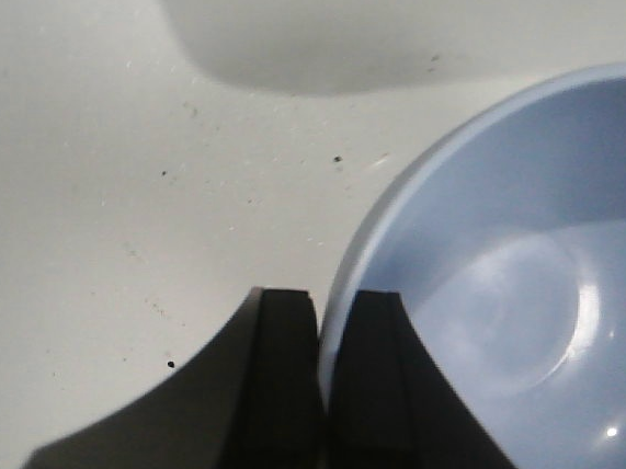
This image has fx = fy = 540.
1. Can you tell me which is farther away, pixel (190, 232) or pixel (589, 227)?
Pixel (190, 232)
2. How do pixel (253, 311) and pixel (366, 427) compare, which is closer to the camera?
Pixel (366, 427)
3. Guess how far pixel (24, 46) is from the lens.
8.9 inches
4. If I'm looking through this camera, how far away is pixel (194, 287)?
9.2 inches
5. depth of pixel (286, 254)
9.1 inches
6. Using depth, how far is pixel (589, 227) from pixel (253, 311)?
4.2 inches
